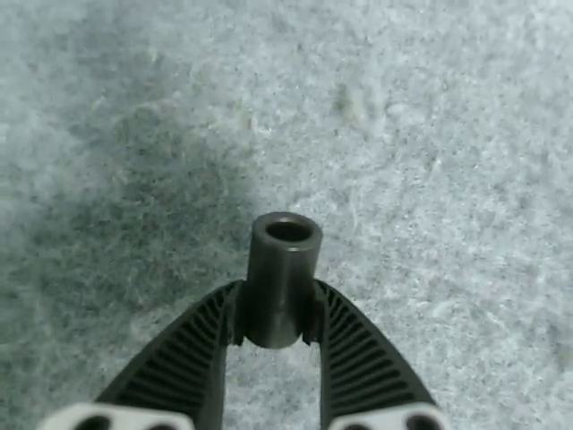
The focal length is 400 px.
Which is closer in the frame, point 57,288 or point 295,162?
point 57,288

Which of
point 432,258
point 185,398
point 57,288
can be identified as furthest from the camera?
point 432,258

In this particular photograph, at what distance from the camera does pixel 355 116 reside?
0.185 m

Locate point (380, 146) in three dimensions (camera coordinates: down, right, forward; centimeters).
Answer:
(-3.1, 3.8, 18.3)

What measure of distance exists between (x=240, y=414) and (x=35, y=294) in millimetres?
87

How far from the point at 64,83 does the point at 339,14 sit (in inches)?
5.07

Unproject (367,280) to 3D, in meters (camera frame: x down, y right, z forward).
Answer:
(0.027, 0.029, 0.167)

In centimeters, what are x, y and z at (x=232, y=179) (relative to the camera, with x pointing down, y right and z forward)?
(-1.5, -2.7, 16.9)

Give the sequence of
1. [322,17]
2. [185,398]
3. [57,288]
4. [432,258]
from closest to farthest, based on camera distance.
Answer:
[185,398] < [57,288] < [432,258] < [322,17]

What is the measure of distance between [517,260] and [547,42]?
0.397ft

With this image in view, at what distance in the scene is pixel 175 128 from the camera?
171 millimetres

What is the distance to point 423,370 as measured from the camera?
0.161m

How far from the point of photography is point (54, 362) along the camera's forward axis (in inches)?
5.63

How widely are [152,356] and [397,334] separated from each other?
10.5 centimetres

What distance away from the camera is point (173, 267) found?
0.514 ft

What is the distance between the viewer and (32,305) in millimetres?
147

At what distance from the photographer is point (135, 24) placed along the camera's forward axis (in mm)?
181

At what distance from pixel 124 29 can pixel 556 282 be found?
22.1 centimetres

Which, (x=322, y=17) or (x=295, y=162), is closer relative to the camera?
(x=295, y=162)

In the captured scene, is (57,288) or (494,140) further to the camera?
(494,140)

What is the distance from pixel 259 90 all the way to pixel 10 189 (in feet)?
0.352

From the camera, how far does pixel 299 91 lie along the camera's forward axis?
184 millimetres

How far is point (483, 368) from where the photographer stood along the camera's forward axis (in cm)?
16.4
